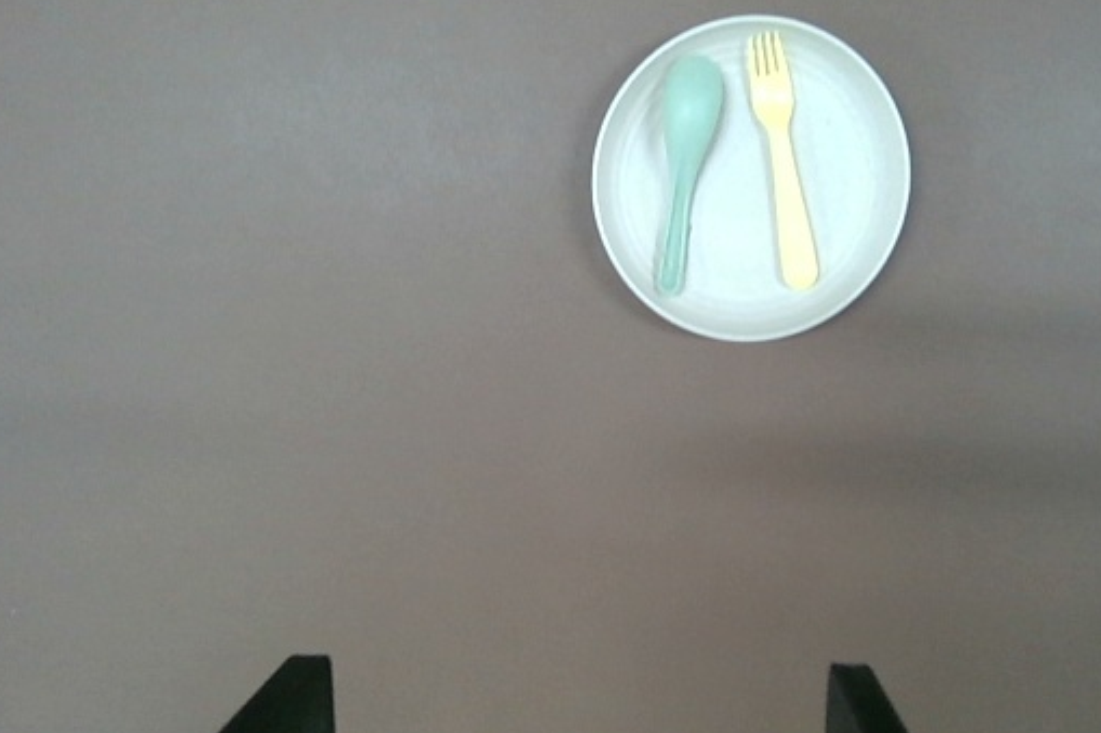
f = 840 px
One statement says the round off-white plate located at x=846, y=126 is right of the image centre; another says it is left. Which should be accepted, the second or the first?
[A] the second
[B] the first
B
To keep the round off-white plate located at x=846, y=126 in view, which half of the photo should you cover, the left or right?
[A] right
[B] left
B
